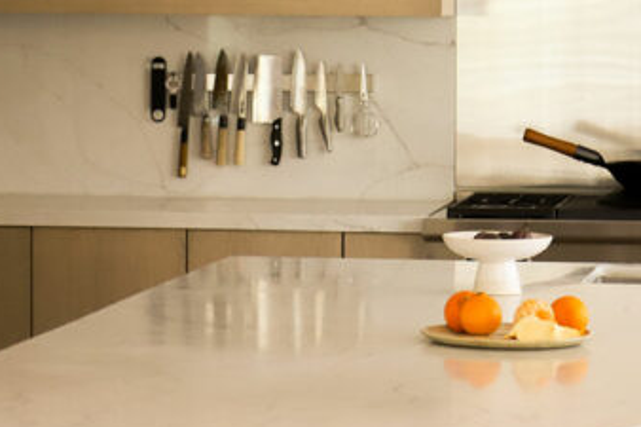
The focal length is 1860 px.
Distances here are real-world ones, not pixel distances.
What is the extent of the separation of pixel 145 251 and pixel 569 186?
129 cm

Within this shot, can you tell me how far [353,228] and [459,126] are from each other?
0.73m

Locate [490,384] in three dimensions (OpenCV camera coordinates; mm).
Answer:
(219, 221, 2394)

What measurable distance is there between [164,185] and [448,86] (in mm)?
891

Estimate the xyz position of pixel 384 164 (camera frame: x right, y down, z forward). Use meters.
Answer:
(0.19, -0.14, 5.47)

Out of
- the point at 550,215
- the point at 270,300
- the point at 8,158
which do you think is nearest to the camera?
the point at 270,300

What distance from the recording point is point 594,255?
4.68 metres

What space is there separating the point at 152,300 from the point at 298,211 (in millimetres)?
1796

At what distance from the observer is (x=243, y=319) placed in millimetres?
2988

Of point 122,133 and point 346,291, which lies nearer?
point 346,291

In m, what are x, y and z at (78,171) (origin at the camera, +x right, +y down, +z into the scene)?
(-0.72, -0.12, 5.59)

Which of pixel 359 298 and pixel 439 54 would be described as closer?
pixel 359 298

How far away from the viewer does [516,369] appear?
8.30 feet

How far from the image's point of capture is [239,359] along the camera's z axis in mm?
2589

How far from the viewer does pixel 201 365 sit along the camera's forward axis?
8.32 ft

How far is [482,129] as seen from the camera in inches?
214

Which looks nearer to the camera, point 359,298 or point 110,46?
point 359,298

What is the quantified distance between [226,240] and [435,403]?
2696mm

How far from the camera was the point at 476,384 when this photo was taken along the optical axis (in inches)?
94.2

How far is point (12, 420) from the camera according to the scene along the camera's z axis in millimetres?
2130

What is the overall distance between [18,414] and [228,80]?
337 cm

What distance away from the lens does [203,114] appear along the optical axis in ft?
18.1

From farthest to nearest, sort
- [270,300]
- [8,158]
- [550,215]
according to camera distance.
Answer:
[8,158] > [550,215] > [270,300]
